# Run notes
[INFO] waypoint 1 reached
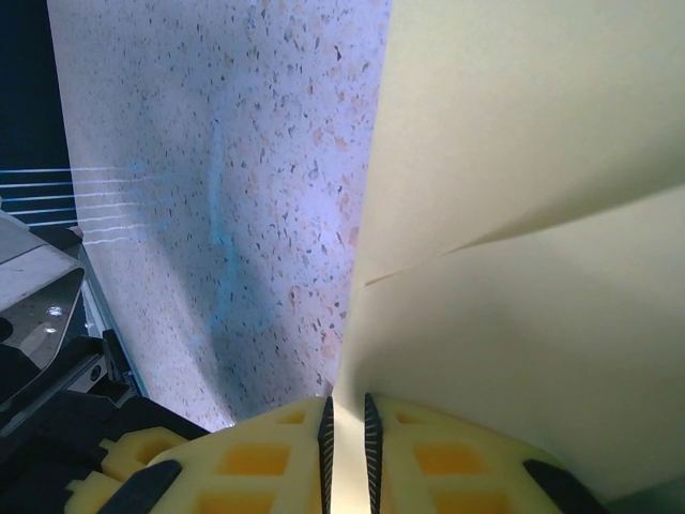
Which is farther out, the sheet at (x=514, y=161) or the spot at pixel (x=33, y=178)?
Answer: The spot at pixel (x=33, y=178)
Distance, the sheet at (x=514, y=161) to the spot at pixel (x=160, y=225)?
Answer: Roughly 208 mm
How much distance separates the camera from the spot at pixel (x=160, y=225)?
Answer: Roughly 227 mm
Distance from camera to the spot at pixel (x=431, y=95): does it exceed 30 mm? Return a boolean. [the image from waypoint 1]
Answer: True
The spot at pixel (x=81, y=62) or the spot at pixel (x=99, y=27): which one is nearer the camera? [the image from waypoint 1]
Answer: The spot at pixel (x=99, y=27)
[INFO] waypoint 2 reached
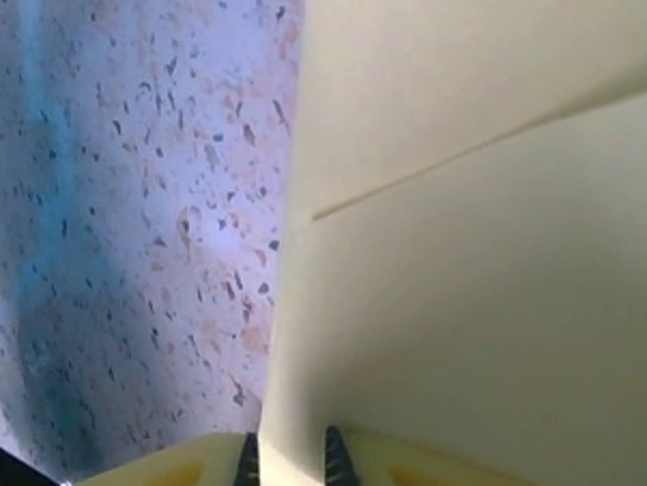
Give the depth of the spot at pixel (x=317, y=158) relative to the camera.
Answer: Roughly 91 mm
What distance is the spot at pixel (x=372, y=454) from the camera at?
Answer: Roughly 85 mm
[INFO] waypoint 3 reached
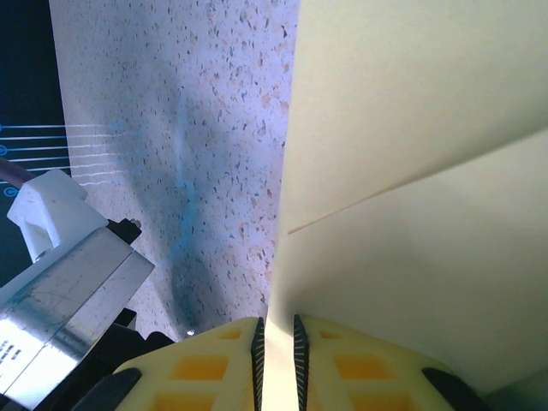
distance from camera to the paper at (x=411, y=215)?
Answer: Roughly 63 mm
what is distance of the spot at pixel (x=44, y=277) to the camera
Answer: Roughly 100 mm
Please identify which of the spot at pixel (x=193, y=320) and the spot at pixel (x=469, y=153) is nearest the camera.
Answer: The spot at pixel (x=469, y=153)
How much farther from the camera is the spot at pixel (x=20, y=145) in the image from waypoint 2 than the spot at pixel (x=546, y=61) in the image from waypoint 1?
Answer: 115 mm
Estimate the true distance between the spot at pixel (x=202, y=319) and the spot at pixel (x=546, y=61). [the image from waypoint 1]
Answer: Roughly 179 mm
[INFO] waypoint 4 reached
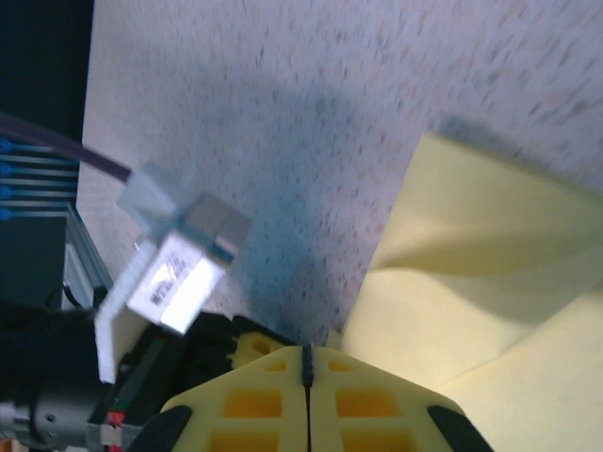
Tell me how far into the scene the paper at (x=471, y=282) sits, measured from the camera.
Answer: Roughly 135 mm
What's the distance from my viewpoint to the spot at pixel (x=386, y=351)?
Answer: Roughly 162 mm
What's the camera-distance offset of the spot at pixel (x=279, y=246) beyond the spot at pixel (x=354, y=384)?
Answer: Roughly 144 mm
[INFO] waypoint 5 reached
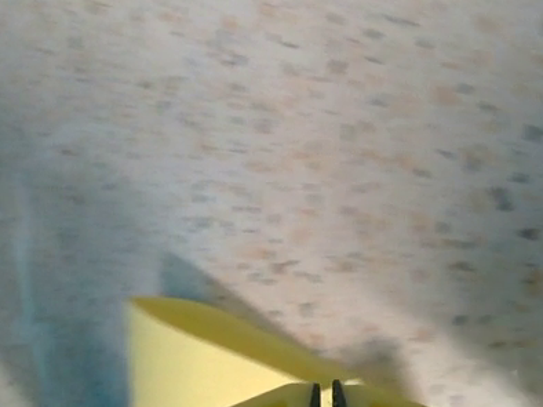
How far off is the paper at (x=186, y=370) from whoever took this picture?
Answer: Roughly 147 mm
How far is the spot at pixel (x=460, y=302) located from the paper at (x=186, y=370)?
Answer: Roughly 79 mm
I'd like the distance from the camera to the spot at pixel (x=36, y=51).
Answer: Roughly 211 mm
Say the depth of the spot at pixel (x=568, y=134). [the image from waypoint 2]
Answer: Roughly 67 mm
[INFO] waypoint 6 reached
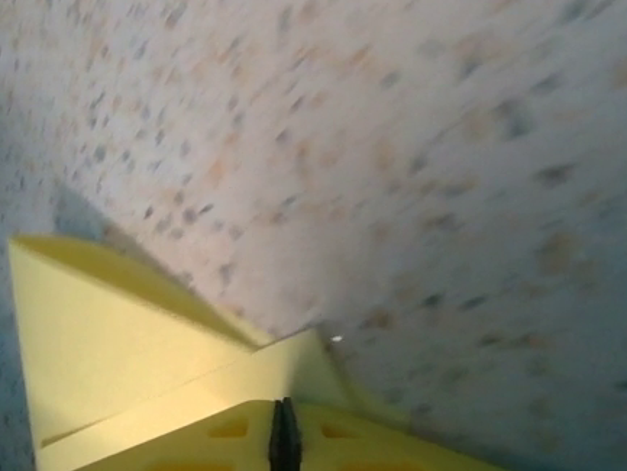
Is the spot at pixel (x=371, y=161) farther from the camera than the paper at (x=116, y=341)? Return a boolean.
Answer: False
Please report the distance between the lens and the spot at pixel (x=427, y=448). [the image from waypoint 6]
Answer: Roughly 74 mm
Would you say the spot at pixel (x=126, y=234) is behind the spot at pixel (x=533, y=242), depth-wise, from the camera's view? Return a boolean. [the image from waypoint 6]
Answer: True
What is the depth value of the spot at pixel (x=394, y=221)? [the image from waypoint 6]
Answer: Roughly 77 mm
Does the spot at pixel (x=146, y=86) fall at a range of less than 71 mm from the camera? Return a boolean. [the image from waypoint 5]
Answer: False
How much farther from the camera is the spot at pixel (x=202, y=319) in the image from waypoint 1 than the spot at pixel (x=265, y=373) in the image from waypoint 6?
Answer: 102 mm
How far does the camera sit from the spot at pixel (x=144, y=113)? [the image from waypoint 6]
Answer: Roughly 104 mm
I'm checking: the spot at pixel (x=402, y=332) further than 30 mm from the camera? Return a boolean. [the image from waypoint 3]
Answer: True
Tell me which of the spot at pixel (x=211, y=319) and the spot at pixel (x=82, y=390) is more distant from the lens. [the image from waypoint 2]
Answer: The spot at pixel (x=82, y=390)
